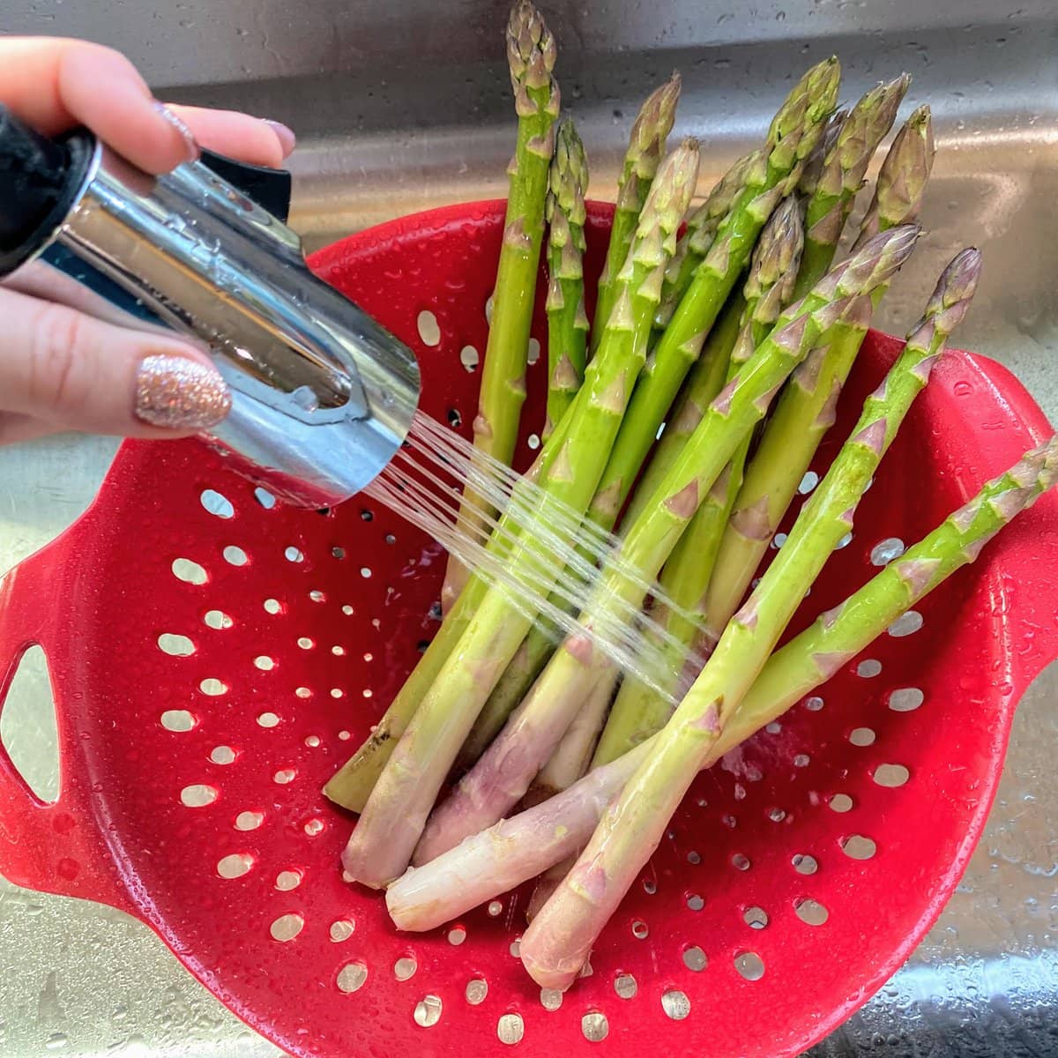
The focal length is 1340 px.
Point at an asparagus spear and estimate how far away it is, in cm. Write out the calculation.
Pixel: (496, 607)
Edges: (369, 882), (697, 152)
Size in pixels = √((697 - 369)² + (882 - 152)²) = 800 px
True size ≈ 18.5 cm
Depth = focal length · true size / size in pixels = 1340 · 18.5 / 800 = 31.0 cm
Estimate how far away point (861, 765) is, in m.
0.312
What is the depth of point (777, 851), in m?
0.316
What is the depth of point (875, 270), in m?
0.286
